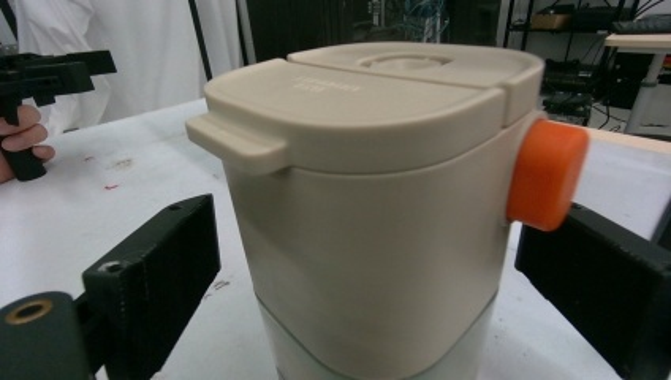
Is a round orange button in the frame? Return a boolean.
true
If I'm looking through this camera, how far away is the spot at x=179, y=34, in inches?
About 63.5 inches.
